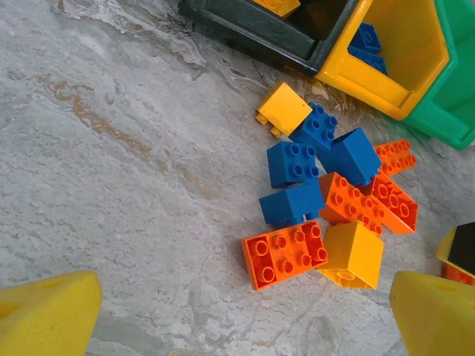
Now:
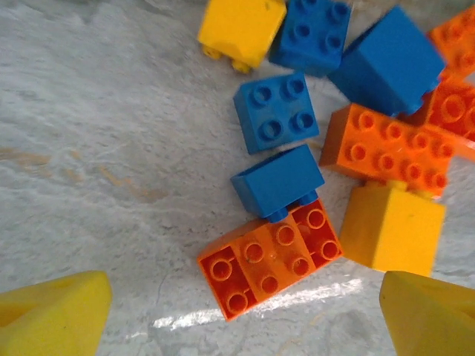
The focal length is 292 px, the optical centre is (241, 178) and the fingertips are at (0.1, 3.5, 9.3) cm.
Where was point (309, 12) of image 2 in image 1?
[318, 116]
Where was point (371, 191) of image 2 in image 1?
[341, 226]
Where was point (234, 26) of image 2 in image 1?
[283, 109]
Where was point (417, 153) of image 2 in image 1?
[367, 210]
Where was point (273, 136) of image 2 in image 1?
[297, 174]
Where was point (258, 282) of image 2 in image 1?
[281, 264]
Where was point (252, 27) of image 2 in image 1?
[293, 113]
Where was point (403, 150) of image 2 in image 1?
[359, 206]
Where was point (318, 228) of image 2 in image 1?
[317, 238]
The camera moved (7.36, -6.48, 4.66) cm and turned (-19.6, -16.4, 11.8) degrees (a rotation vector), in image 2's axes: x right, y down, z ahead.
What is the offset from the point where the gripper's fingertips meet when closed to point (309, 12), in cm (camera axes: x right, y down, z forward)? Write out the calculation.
In image 1: (318, 116)
Lens distortion: small
With the camera's turn undone = (318, 116) rotated by (19.6, 16.4, -11.8) degrees = (409, -50)
Parallax in x = 409 - 309 = 100 px
Pixels from centre = 409 - 241 = 168 px
Depth = (focal length × move right - pixels from centre × move ahead) / parallax = (292 × 7.36 - 168 × 4.66) / 100 = (2149.12 - 782.88) / 100 = 1366.24 / 100 = 13.7 cm
Right of the camera ≈ 3.3 cm
Down from the camera ≈ -7.9 cm
From the fingertips = (right, down, depth) - fingertips = (3.3, -7.9, 13.7) - (0.1, 3.5, 9.3) = (3.2, -11.4, 4.4) cm
Between the fingers? no
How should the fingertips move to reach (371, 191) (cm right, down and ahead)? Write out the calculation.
In image 1: (341, 226)
Lens distortion: small
With the camera's turn undone = (341, 226) rotated by (19.6, 16.4, -11.8) degrees = (449, 89)
Parallax in y = 89 - 191 = -102 px
Pixels from centre = 89 - 178 = -89 px
Depth = (focal length × move down - pixels from centre × move ahead) / parallax = (292 × (-6.48) - (-89) × 4.66) / (-102) = (-1892.16 - (-414.74)) / (-102) = -1477.42 / (-102) = 14.5 cm
Right of the camera = (x - centre x) × depth / focal length = (371 - 241) × 14.5 / 292 = 6.5 cm
Down from the camera = (y - centre y) × depth / focal length = (191 - 178) × 14.5 / 292 = 0.6 cm
From the fingertips = (right, down, depth) - fingertips = (6.5, 0.6, 14.5) - (0.1, 3.5, 9.3) = (6.4, -2.9, 5.2) cm
Between the fingers? no
